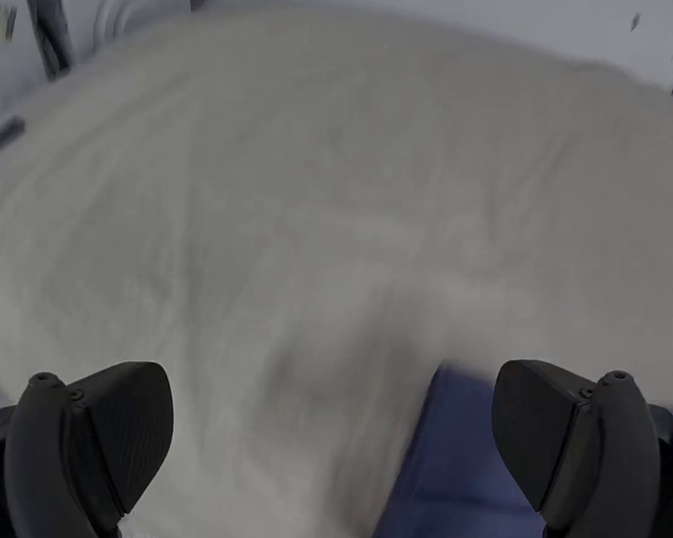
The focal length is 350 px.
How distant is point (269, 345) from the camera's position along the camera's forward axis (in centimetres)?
25.2

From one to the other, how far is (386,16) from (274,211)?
0.873 m

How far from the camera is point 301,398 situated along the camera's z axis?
9.04 inches

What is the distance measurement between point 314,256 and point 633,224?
1.244 ft

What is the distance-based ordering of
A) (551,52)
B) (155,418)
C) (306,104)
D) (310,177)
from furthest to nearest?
(551,52) > (306,104) > (310,177) > (155,418)

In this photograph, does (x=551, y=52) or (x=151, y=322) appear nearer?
(x=151, y=322)

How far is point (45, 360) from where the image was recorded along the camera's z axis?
22.9 cm

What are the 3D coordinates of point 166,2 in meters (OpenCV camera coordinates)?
(-0.609, -0.901, 0.875)

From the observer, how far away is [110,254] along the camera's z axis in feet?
0.964

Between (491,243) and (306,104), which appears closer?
(491,243)

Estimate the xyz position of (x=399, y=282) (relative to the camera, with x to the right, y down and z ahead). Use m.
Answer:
(0.051, 0.012, 0.284)

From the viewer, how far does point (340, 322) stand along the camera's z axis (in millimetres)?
263

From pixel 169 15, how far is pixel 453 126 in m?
1.134

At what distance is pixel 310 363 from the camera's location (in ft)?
0.803

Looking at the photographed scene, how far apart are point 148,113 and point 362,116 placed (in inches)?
12.97

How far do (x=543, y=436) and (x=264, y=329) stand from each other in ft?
0.700

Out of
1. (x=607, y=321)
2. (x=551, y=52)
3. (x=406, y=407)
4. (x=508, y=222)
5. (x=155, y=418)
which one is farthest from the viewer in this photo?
(x=551, y=52)

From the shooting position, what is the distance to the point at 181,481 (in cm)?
19.2

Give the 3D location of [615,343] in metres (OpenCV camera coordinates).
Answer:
(0.242, 0.078, 0.243)

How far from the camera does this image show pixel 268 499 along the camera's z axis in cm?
18.9

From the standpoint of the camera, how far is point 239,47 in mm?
612

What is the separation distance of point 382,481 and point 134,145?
0.463 m

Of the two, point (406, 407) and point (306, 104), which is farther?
point (306, 104)
